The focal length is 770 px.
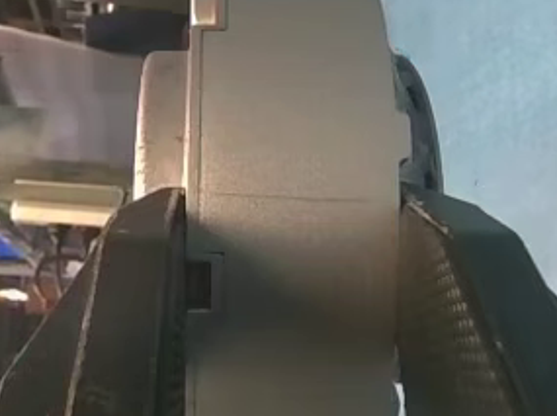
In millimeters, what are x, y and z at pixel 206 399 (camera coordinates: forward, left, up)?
(96, 9, -23)

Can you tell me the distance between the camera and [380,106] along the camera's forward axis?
0.314ft

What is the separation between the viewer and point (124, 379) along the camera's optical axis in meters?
0.066

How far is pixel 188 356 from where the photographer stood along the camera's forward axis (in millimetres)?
92

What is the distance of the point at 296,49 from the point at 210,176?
0.021m

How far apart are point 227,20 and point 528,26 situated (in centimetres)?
25.5

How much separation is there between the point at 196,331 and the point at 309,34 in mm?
40

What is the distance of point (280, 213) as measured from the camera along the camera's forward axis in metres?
0.091

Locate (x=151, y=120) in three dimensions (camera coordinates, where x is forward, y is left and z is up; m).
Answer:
(0.104, 0.017, 0.012)

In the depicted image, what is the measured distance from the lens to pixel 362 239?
0.092 metres

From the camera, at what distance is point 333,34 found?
9.9cm

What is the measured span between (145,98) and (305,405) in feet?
0.148

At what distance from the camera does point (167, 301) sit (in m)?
0.072

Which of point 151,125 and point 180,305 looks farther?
point 151,125

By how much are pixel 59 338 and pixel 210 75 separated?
40 millimetres

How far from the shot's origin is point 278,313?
0.303 ft

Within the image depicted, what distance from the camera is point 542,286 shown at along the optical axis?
0.249 feet

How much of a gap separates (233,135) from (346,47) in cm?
1.9

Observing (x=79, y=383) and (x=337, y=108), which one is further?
(x=337, y=108)

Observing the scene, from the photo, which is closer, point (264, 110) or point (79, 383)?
point (79, 383)

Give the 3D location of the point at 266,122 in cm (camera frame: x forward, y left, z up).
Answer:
(9.3, 0.1, 1.0)
